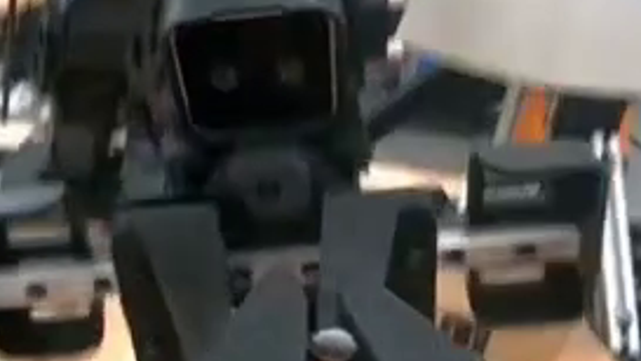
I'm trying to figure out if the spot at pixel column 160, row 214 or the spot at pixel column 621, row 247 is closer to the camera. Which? I'd say the spot at pixel column 160, row 214.
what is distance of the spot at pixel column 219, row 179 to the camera Depth: 205 millimeters.
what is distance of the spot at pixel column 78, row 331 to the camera About 221 millimeters.
